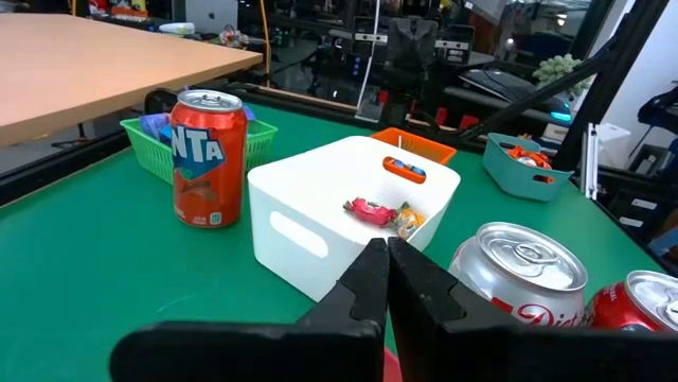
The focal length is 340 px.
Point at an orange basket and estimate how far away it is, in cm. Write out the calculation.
Location: (417, 144)
Opposite edges: (379, 131), (451, 157)
Apparent size = sqrt((451 - 379)^2 + (157 - 131)^2) = 77 px
True size ≈ 11.7 cm
Depth = focal length * true size / apparent size = 340 * 11.7 / 77 = 51.7 cm
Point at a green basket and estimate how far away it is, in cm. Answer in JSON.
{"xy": [152, 152], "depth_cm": 38.3}
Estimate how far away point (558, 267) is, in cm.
16.8
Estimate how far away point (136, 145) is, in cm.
39.8
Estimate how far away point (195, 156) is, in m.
0.296
